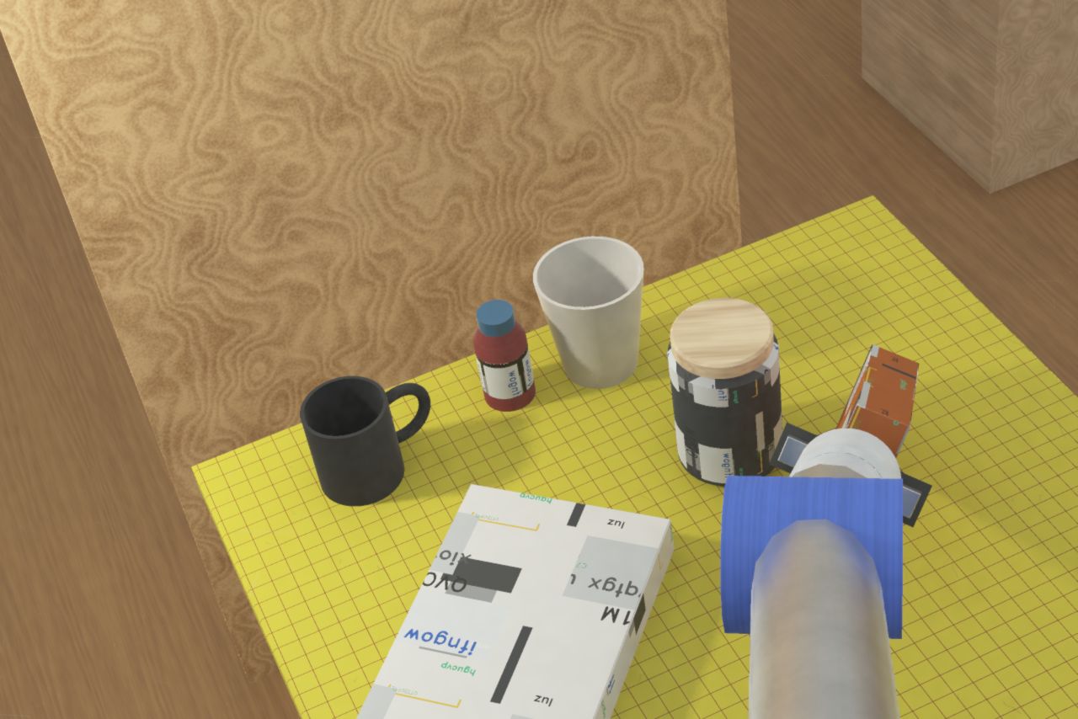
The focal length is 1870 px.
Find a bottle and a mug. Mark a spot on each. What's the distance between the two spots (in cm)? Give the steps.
Bottle: at (503, 358), depth ≈ 148.8 cm
Mug: at (366, 451), depth ≈ 143.6 cm
Offset in the image plane ≈ 12.7 cm
Depth offset = 148.8 − 143.6 = 5.2 cm
Straight-line distance = √(offset in the image plane² + depth offset²) = √(12.7² + 5.2²) = 13.7 cm
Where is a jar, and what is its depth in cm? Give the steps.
Location: (725, 390)
Edge pixels: (672, 397), (780, 385)
Apparent span = √((780 − 672)² + (397 − 385)²) = 109 px
True span ≈ 8.0 cm
Distance from the camera = focal length × true span / apparent span = 1870 × 8.0 / 109 = 137.2 cm
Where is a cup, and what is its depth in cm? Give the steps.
Location: (595, 331)
Edge pixels: (588, 237), (588, 387)
Apparent span = 387 − 237 = 150 px
True span ≈ 12.3 cm
Distance from the camera = focal length × true span / apparent span = 1870 × 12.3 / 150 = 153.3 cm
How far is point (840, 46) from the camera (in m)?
2.933
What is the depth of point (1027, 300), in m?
2.462
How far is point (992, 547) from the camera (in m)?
1.364
